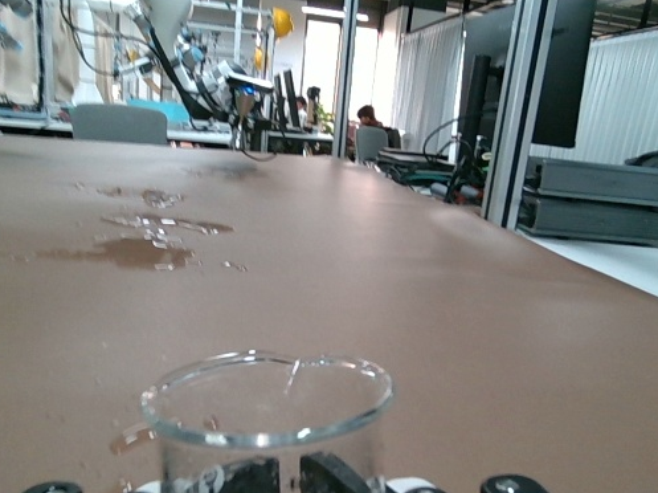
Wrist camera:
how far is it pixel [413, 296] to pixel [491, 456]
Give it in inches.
8.5 inches.
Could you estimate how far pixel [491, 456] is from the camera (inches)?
9.2 inches.
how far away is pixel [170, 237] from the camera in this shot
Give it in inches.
22.1 inches.
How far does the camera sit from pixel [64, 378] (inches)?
10.4 inches.
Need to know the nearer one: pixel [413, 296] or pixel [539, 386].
Pixel [539, 386].
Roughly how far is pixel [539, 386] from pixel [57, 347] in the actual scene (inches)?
11.3 inches.
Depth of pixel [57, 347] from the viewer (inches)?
11.6 inches.
